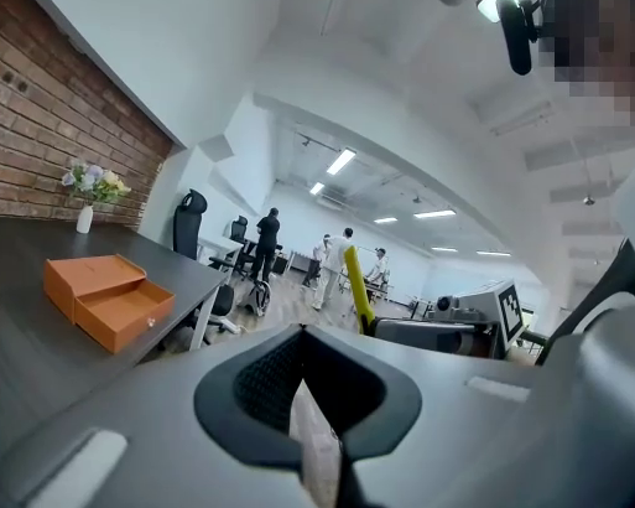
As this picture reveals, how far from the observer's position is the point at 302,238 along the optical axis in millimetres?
4804

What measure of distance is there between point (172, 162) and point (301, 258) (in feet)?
12.913

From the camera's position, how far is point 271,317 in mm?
2406

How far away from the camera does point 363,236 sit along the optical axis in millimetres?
4869

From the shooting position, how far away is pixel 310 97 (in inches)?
49.59

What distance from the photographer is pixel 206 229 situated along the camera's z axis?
2.458 metres

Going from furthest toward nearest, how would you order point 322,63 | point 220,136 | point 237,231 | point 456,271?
point 456,271 → point 237,231 → point 322,63 → point 220,136

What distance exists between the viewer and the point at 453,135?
5.225 feet

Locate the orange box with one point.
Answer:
[105,296]

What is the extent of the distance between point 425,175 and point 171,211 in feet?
7.188

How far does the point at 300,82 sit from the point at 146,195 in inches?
60.86

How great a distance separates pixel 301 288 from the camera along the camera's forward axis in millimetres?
4521

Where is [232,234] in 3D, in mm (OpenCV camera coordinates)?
(-1697, -369, 3464)

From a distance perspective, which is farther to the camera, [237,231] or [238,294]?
[237,231]

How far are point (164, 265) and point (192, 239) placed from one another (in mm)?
731

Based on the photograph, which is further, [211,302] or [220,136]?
[220,136]

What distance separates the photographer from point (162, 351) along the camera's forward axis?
0.986 meters

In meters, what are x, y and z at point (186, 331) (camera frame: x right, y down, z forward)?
(-1.092, 0.682, 1.318)
